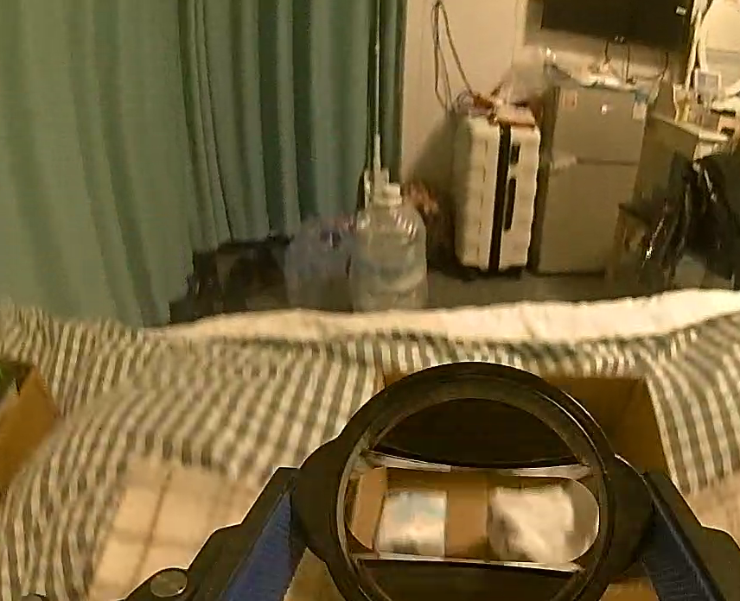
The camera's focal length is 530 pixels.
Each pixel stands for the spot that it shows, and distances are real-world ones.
What's the straight distance from the point at (570, 230) over to the point at (492, 346)? No need to be exact. Answer: around 63 inches
Is the box near (628, 408) less than 30 inches from the camera? Write 1 for yes and 0 for no. Answer: 1
Seen from the camera, which is farther off, the point at (678, 269) or the point at (503, 90)? Answer: the point at (503, 90)
